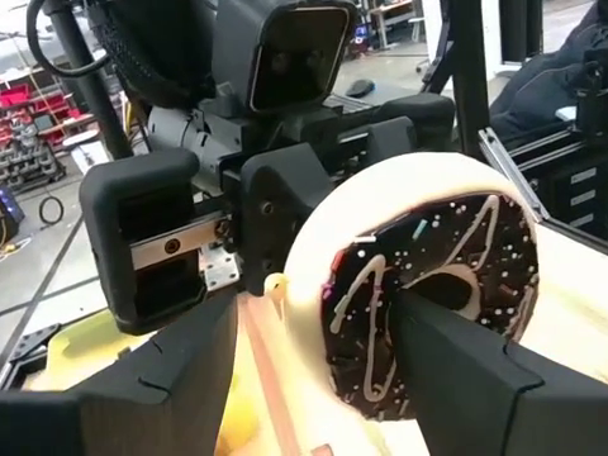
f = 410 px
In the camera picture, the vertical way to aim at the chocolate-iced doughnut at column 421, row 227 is up.
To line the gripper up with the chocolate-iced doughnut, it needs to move 21 millimetres right.
